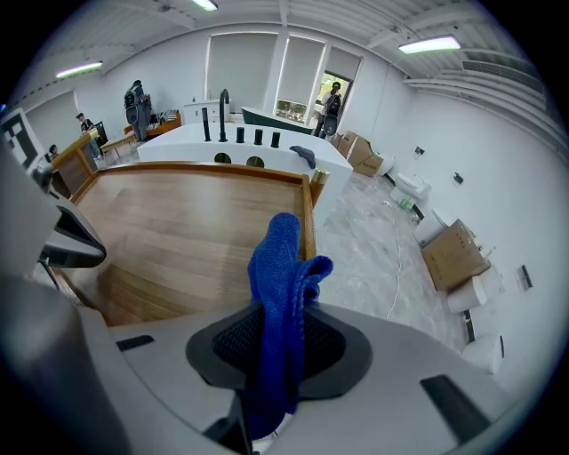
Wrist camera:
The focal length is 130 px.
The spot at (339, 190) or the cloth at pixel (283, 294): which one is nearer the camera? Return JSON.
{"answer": "cloth at pixel (283, 294)"}
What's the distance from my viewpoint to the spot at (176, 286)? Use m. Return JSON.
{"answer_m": 0.11}
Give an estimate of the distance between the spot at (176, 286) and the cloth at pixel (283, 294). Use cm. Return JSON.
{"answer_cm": 11}
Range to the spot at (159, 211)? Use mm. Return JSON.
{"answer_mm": 159}
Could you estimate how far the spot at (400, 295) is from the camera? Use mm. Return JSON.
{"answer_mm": 836}
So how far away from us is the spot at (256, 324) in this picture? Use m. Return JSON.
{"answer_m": 0.08}
